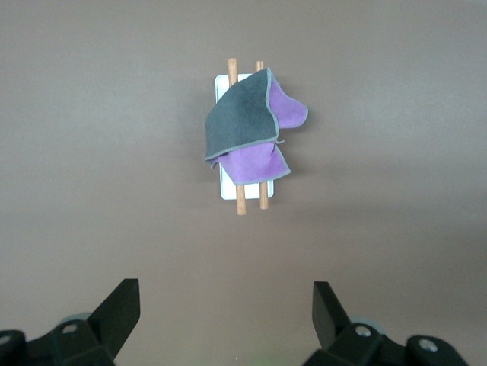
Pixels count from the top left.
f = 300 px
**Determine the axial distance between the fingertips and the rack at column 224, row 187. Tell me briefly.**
Roughly 43.0 cm ahead of the tips.

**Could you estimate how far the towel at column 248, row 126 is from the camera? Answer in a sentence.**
That's 45.0 cm.

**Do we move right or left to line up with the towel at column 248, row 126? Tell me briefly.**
My answer: right.

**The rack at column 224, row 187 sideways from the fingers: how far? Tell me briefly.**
Something like 3.3 cm to the left.

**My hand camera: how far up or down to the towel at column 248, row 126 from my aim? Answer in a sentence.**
You need 12.8 cm up.

